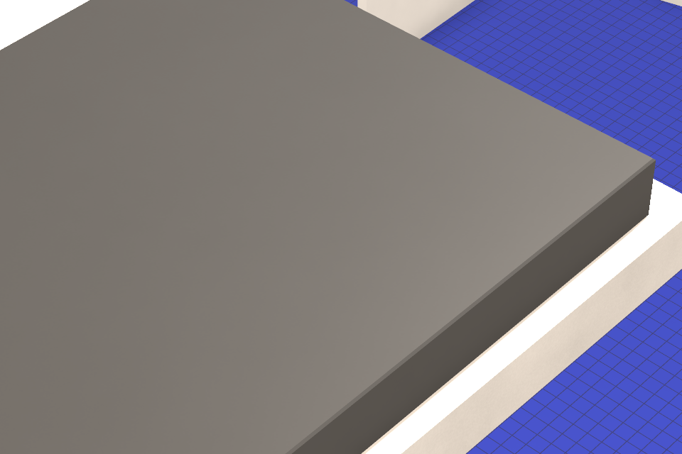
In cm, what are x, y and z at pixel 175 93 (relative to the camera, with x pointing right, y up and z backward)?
(-5.8, 4.7, -63.0)

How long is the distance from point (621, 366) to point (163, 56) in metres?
1.25

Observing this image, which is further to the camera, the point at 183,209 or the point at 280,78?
the point at 280,78

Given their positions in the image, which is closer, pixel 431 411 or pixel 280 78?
pixel 431 411

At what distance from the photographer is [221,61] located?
64.5 centimetres

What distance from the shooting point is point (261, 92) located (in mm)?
630

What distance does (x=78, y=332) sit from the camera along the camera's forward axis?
1.777 feet

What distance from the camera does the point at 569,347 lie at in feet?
1.96

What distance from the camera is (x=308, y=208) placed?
0.58 meters

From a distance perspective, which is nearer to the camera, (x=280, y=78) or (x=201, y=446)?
(x=201, y=446)

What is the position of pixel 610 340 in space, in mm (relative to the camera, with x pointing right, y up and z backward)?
(278, -117, -1857)

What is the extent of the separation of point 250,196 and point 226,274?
38 millimetres

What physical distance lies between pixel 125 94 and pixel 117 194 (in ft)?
0.18

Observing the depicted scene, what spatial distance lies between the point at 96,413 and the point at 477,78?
0.20 meters

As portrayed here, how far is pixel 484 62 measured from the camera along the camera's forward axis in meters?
2.22

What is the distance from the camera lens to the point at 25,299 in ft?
1.81

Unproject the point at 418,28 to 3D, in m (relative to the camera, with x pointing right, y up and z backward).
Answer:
(0.096, 0.247, -2.242)

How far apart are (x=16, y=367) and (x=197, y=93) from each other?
5.54 inches

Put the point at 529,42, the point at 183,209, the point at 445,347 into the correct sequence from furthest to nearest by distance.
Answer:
the point at 529,42 → the point at 183,209 → the point at 445,347

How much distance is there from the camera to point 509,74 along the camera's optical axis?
2204 mm

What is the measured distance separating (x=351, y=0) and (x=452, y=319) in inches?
71.32

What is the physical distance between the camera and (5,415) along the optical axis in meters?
0.52

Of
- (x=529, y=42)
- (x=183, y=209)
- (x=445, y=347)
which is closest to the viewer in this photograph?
(x=445, y=347)
